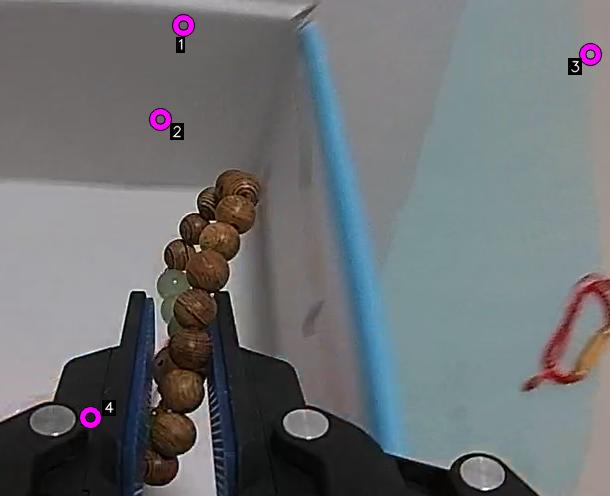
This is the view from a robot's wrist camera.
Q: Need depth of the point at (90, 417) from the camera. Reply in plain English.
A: Its depth is about 79 millimeters.
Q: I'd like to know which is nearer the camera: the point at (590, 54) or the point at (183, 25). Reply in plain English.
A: The point at (183, 25).
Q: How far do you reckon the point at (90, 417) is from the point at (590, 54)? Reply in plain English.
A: Just about 598 millimeters.
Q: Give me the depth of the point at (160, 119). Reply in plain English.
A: It's roughly 263 millimeters from the lens.
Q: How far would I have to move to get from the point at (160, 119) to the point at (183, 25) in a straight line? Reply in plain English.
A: It's about 55 millimeters.
